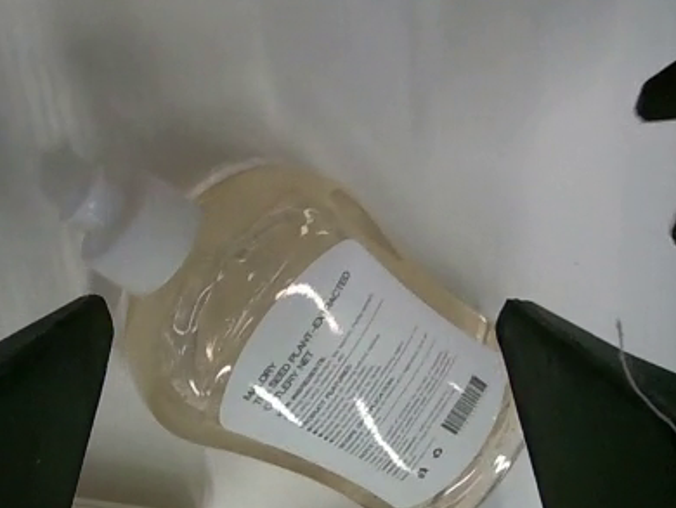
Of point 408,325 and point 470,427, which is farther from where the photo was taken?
point 470,427

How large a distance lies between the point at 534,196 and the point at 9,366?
0.768 feet

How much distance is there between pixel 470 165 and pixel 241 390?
13.2 cm

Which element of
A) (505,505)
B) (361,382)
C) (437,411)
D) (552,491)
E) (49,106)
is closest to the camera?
(552,491)

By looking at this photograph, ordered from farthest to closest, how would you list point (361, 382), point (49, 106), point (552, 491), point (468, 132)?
point (468, 132)
point (361, 382)
point (49, 106)
point (552, 491)

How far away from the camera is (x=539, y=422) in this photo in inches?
5.13

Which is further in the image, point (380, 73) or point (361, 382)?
point (380, 73)

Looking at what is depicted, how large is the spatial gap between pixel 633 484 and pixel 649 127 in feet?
0.837

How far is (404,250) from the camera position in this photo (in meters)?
0.265

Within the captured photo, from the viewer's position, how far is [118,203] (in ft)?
0.594

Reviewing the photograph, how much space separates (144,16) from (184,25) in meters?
0.012

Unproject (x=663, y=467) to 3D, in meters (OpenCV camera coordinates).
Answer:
(0.041, 0.027, 0.086)

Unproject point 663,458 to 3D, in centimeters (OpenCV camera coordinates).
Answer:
(4.1, 2.6, 8.6)

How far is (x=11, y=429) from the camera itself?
0.329ft

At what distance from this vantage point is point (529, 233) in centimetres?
29.5

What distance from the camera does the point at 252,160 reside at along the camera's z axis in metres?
0.222

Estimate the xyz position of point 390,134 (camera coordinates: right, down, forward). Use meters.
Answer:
(0.019, -0.044, 0.245)

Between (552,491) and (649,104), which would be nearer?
(552,491)

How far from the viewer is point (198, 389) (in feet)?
0.628

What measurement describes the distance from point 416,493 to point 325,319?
8.6 cm

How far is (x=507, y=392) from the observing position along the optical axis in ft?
0.823

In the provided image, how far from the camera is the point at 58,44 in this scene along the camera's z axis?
0.600ft

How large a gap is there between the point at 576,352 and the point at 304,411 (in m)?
0.107
